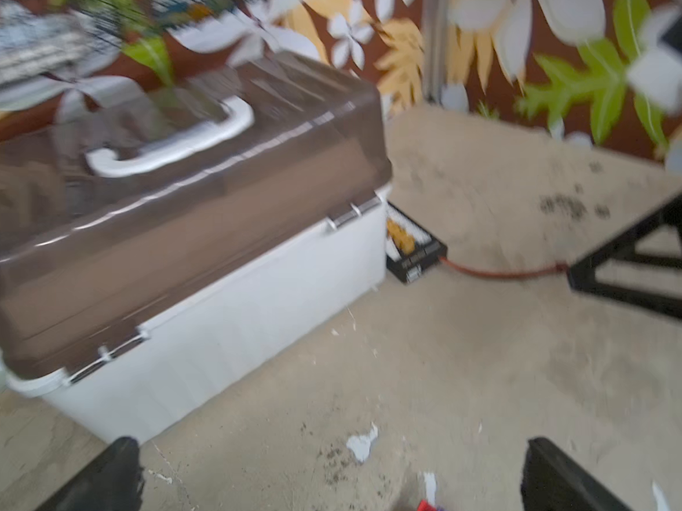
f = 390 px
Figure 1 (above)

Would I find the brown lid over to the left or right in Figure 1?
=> left
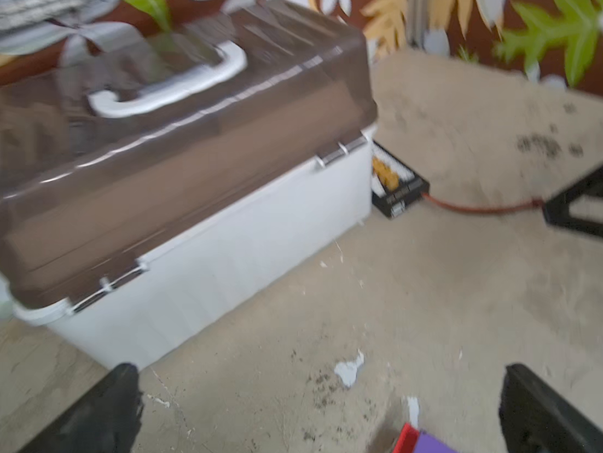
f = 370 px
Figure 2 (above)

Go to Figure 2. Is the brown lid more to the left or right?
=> left
